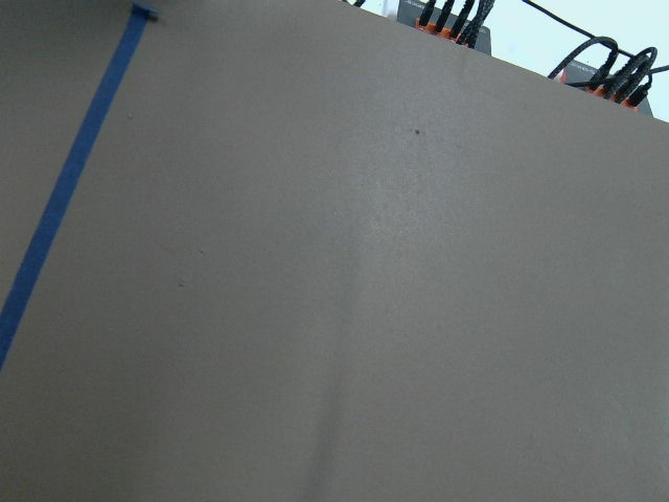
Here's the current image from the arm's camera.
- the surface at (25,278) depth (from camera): 9.7 inches.
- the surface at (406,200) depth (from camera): 12.1 inches.
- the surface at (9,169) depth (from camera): 10.2 inches.
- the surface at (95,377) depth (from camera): 9.6 inches.
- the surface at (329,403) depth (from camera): 10.5 inches.
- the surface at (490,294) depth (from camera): 12.0 inches.
